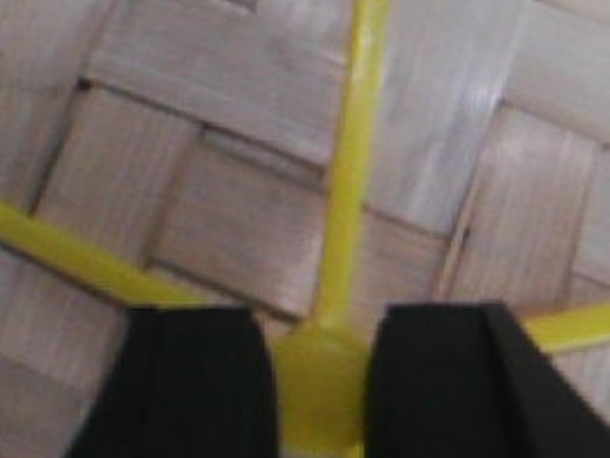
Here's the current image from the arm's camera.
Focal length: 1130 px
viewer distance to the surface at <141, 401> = 9.7 centimetres
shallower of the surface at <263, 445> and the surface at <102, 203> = the surface at <263, 445>
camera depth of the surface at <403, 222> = 13.5 centimetres
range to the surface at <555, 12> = 14.4 centimetres
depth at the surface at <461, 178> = 13.7 centimetres
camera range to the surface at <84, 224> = 13.5 centimetres
